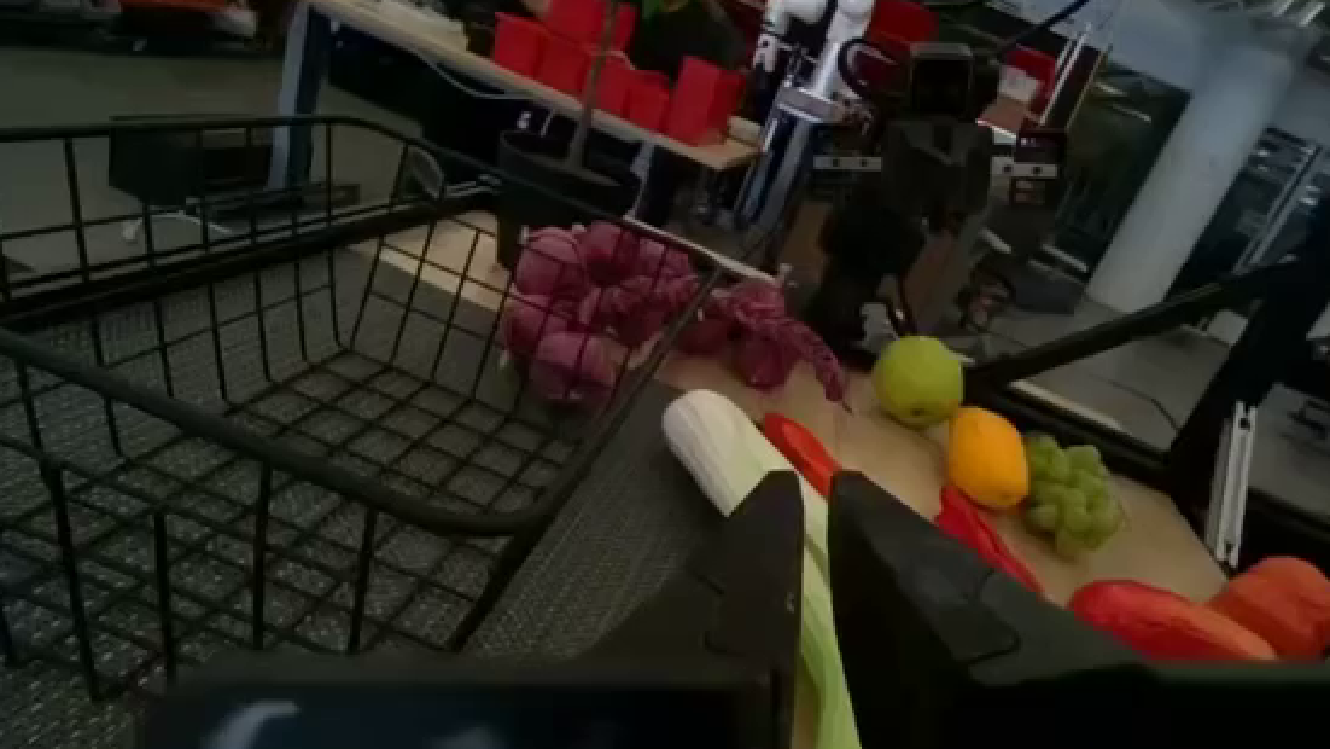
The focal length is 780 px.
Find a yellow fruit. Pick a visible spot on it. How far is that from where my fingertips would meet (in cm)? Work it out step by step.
Where the fingertips would meet: at (824, 514), depth ≈ 11.0 cm
Yellow fruit: at (990, 469), depth ≈ 55.2 cm
Forward = object depth - fingertip depth = 55.2 - 11.0 = 44.2 cm
Right of the fingertips ≈ 15.9 cm
Down from the fingertips ≈ 4.6 cm
Distance = sqrt(forward^2 + right^2 + down^2) = sqrt(44.2^2 + 15.9^2 + 4.6^2) = 47.2 cm
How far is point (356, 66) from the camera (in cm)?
331.6
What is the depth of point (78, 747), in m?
0.214
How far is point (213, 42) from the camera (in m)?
4.543
